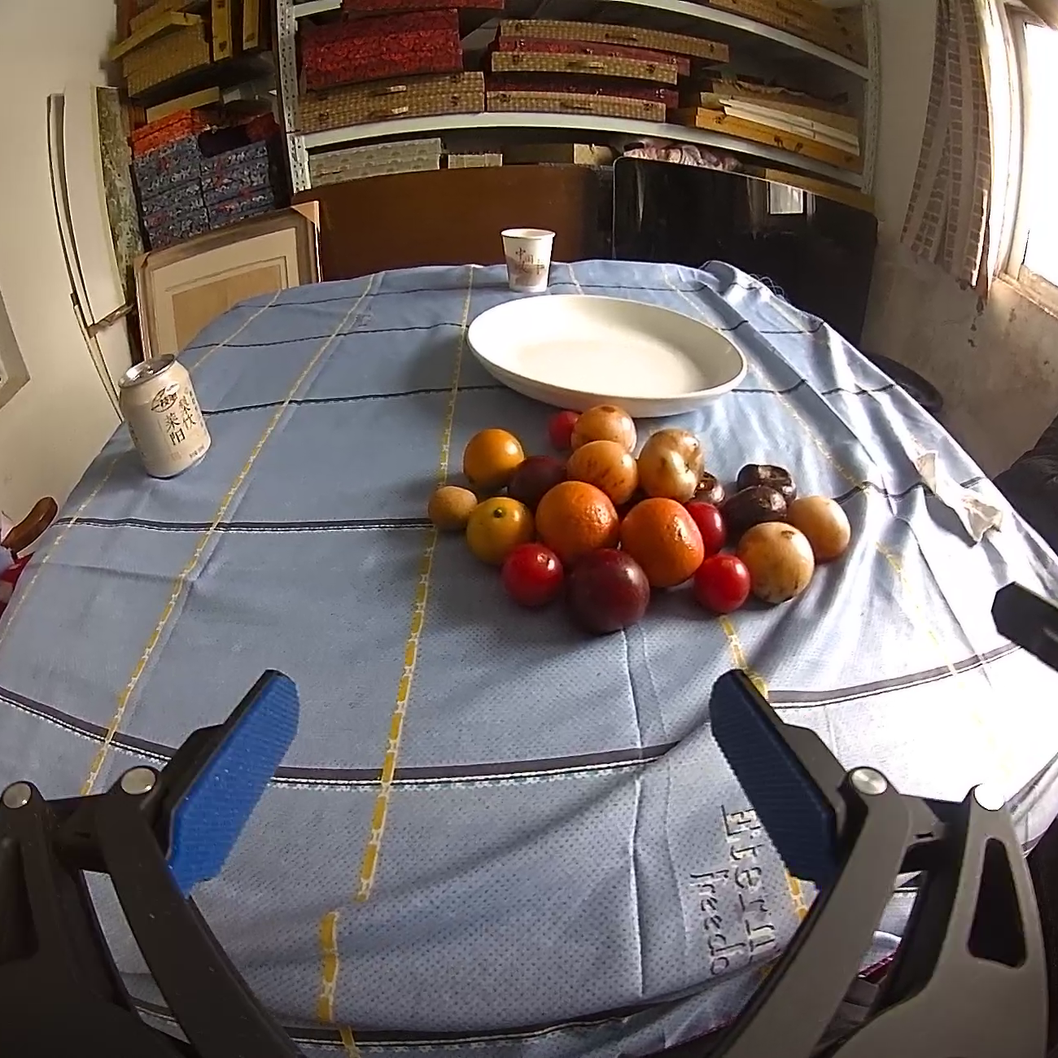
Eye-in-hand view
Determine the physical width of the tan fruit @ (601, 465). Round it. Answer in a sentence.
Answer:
My estimate is 4 cm.
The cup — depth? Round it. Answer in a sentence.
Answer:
The camera is 58 cm from the cup.
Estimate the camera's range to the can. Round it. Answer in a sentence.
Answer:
Its depth is about 30 cm.
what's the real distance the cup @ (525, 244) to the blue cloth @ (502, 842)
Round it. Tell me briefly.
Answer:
65 cm or so.
